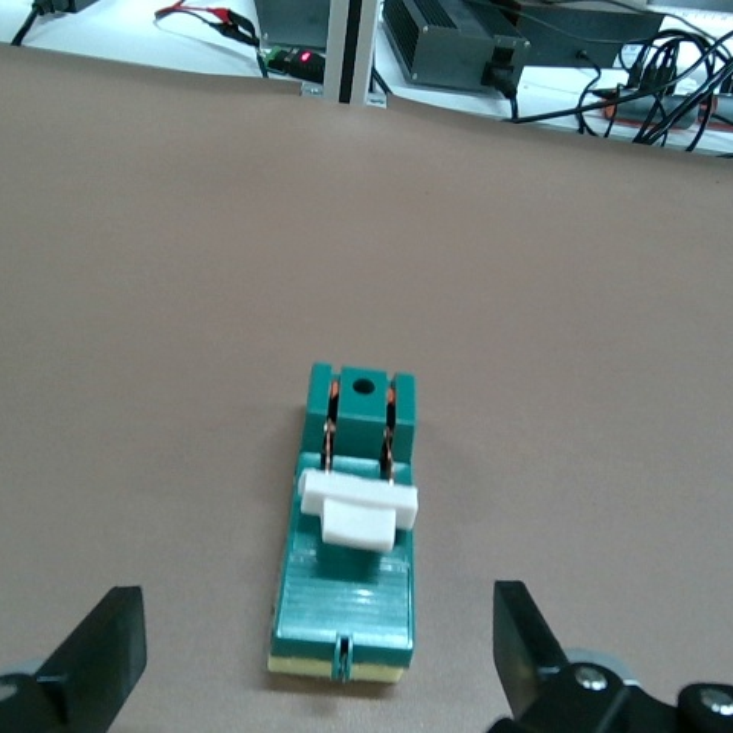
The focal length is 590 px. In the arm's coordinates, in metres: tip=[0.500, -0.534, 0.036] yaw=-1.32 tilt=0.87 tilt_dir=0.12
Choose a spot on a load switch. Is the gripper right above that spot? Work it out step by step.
Load switch: at (342, 587)
Spot straight below the gripper: (317, 618)
Error right in the image ≈ 0.008 m
Error up in the image ≈ 0.010 m
Image right, in the arm's axes = (cos(yaw), sin(yaw)) = (cos(-1.32), sin(-1.32)) = (0.248, -0.969)
Image up, in the arm's axes = (-sin(yaw), cos(yaw)) = (0.969, 0.248)
Move = error right * image right + error up * image up = 0.008 * (0.248, -0.969) + 0.010 * (0.969, 0.248) = (0.012, -0.005) m
Target = tip + move = (0.500, -0.534) + (0.012, -0.005) = (0.512, -0.539) m
Distance to move = sqrt(0.012^2 + (-0.005)^2) = 0.013 m
Lined up (within 0.02 m)? 0.013 < 0.02, so yes
